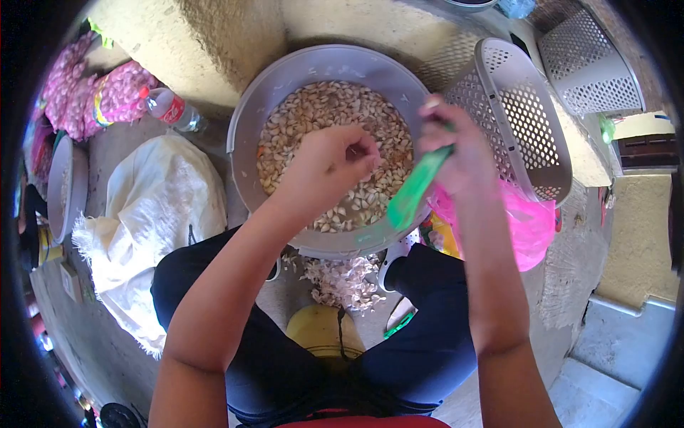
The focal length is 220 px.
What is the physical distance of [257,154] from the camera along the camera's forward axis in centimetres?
54.7

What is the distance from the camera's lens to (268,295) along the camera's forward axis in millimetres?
651

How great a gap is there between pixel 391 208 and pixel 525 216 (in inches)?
11.22

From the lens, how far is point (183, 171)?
371 mm

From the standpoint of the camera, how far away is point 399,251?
2.128 ft

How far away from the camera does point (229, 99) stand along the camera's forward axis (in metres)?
0.421

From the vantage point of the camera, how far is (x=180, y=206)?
373mm

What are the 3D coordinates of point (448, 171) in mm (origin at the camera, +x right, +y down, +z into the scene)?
(98, -50, 203)

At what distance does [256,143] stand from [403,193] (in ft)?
1.555

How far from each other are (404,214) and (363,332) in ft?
2.084

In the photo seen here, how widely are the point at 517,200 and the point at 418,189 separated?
291 millimetres

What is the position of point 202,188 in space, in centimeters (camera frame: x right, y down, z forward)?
(-32.1, -6.8, 39.3)

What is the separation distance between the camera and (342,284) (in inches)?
25.11

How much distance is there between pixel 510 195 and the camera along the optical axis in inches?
14.37

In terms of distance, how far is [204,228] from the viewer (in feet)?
1.237

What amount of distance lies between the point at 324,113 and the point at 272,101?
160mm

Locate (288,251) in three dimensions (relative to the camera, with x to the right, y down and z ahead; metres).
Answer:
(-0.194, 0.097, 0.658)
